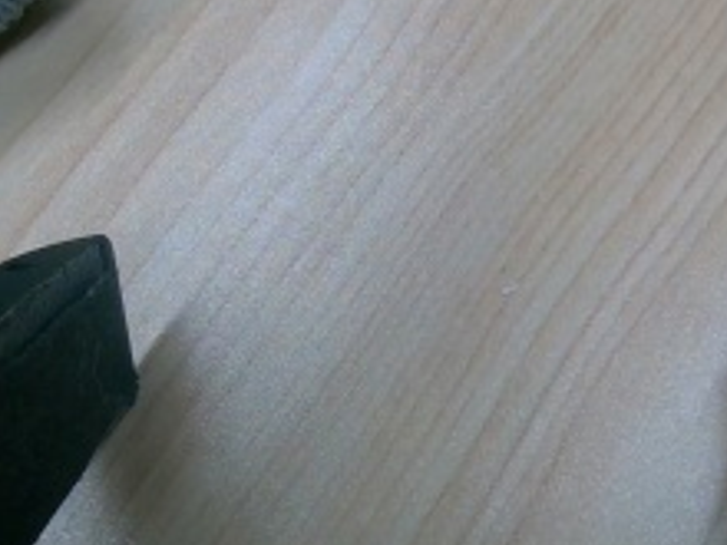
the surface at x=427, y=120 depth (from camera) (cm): 11.1
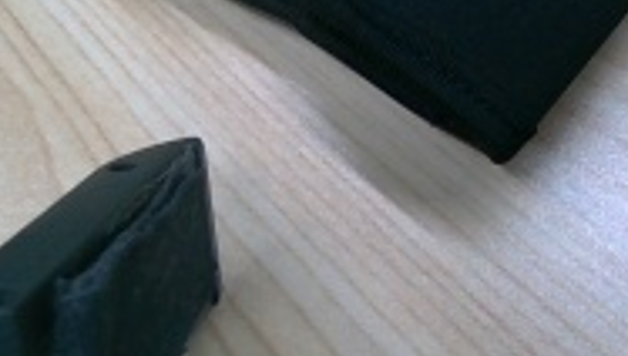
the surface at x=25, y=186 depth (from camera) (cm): 11.8
